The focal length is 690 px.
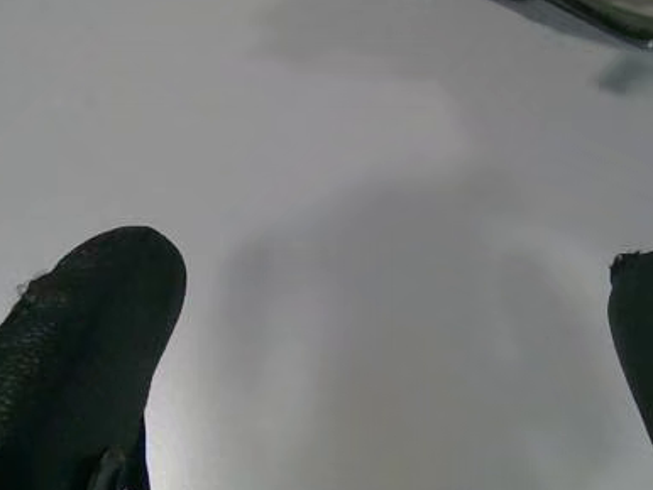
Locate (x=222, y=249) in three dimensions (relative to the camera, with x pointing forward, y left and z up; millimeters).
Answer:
(213, 32, -1)

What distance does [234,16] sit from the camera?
0.280 meters

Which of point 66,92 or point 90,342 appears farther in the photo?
point 66,92

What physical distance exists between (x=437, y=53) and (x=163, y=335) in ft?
0.670

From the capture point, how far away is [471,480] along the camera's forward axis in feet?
0.559

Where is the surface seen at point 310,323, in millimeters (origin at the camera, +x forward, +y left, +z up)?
(198, 5, -22)

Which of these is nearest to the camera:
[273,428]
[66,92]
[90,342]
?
[90,342]

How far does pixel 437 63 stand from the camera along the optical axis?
0.862 feet

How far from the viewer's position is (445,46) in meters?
0.268

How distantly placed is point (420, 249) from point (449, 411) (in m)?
0.053

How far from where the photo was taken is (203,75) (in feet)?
0.853

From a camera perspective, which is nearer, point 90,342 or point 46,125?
point 90,342

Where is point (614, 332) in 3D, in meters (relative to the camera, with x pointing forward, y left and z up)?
(0.101, -0.042, -0.013)

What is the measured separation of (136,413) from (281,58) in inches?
7.96

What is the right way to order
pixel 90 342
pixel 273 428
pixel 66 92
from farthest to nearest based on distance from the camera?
pixel 66 92
pixel 273 428
pixel 90 342

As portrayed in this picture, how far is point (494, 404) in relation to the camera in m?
0.182

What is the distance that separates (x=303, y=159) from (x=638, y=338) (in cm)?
15.7

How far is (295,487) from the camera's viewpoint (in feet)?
0.561

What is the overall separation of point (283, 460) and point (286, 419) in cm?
1.0

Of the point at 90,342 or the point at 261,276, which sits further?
the point at 261,276

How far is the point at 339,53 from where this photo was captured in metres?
0.267

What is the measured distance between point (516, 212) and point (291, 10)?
5.13 inches

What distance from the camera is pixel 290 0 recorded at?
28.6 centimetres
